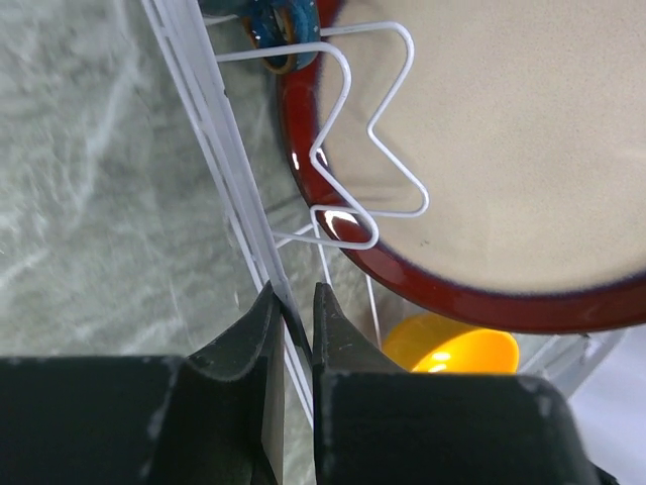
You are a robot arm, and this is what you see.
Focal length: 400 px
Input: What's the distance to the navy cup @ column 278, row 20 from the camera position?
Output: 17.3 cm
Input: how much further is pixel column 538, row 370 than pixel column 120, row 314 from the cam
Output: 40.5 cm
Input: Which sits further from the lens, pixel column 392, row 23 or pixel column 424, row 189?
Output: pixel column 424, row 189
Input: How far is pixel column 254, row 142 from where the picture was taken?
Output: 21.4 cm
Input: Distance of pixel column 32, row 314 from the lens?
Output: 18.2 cm
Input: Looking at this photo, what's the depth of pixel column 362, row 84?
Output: 18.2 cm
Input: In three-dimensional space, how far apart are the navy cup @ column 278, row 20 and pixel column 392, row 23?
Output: 5.0 cm
